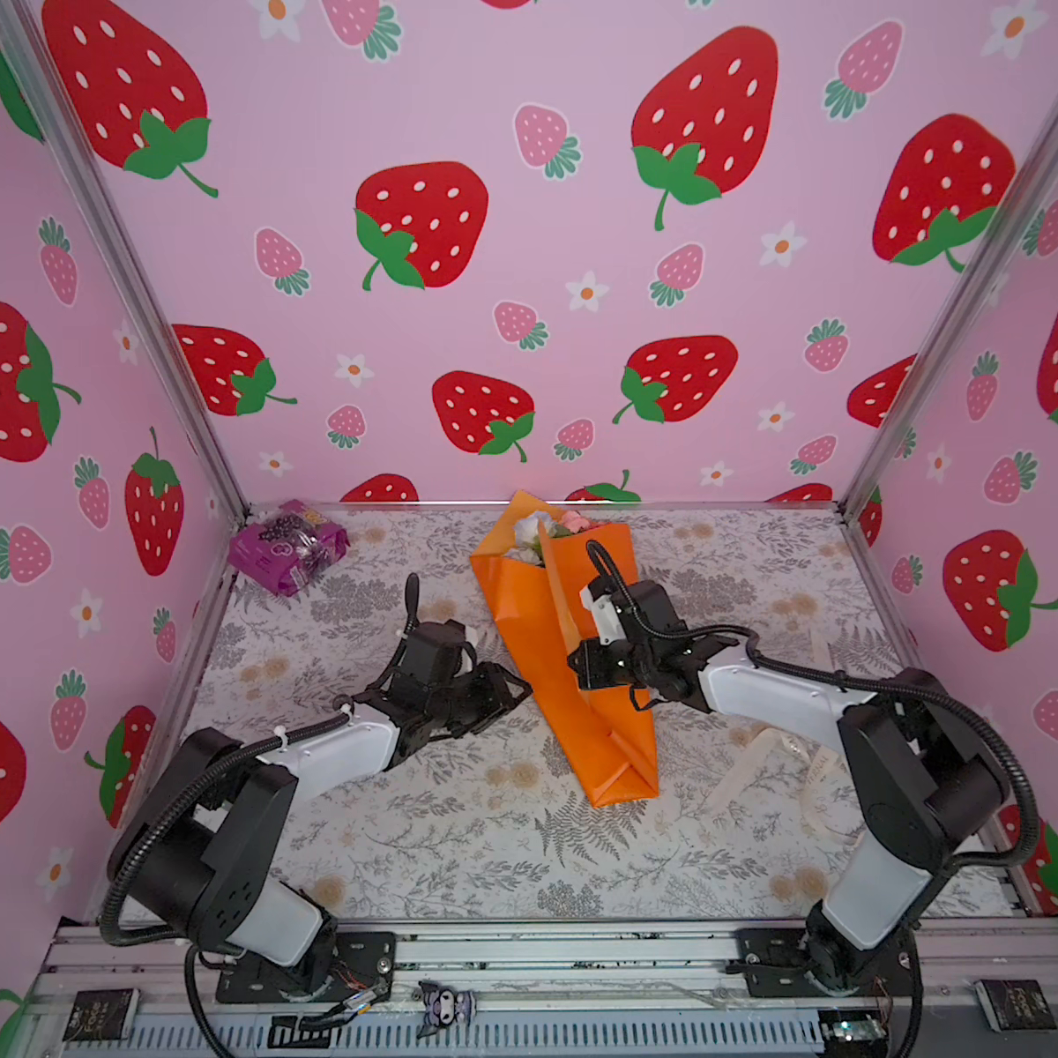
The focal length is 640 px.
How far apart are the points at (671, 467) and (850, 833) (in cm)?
66.7
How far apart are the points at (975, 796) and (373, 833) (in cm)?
67.6
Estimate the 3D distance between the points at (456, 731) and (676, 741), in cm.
33.0
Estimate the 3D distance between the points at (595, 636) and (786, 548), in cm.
53.5
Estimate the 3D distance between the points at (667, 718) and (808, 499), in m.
0.599
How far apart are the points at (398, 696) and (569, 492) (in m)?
0.655
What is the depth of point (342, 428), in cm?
114.0
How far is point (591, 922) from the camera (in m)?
0.801
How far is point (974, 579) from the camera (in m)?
0.945
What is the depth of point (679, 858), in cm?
83.9
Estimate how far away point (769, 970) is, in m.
0.749
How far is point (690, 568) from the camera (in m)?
1.154
